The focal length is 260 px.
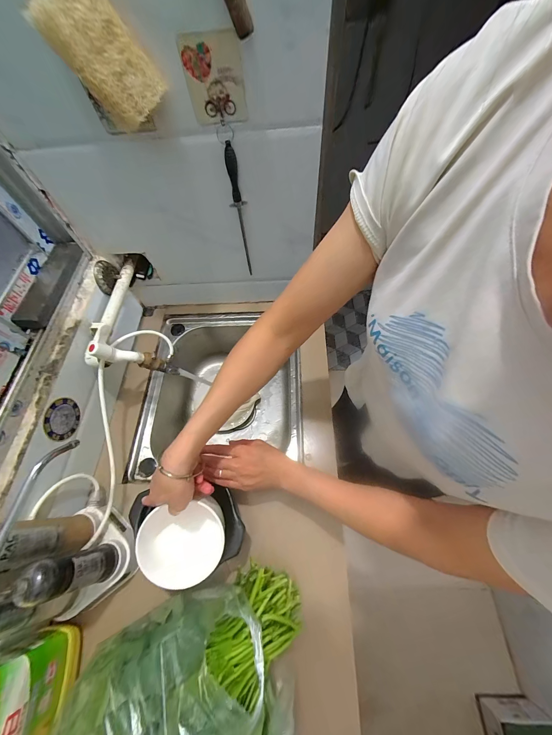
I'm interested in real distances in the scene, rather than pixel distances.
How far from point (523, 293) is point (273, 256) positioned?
0.531m

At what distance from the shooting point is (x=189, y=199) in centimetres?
46.4

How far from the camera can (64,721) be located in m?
0.316

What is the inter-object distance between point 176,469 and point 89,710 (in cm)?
28.4

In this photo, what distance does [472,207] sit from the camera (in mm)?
176

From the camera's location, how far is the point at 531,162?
15.0 cm

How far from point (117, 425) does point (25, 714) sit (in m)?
0.403

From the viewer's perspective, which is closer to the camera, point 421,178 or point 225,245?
point 421,178

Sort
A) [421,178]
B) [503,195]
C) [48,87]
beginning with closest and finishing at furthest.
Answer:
[503,195]
[421,178]
[48,87]

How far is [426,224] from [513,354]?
0.111m

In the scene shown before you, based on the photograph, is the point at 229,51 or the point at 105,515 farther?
the point at 105,515

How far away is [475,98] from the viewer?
162 millimetres

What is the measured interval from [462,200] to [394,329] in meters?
0.106

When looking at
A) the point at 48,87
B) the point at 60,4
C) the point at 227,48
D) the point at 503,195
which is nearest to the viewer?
the point at 503,195

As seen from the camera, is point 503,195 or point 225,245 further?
point 225,245

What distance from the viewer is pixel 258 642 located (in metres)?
0.318

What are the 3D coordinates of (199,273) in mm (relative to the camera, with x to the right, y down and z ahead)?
(-187, -231, 646)

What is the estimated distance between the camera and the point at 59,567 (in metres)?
0.340

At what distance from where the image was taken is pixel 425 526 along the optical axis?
30.8 centimetres

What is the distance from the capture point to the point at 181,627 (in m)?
0.336

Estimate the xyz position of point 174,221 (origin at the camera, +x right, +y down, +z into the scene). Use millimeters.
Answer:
(-198, -285, 513)

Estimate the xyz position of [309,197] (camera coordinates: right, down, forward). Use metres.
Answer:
(0.066, -0.338, 0.524)

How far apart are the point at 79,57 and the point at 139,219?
249 mm
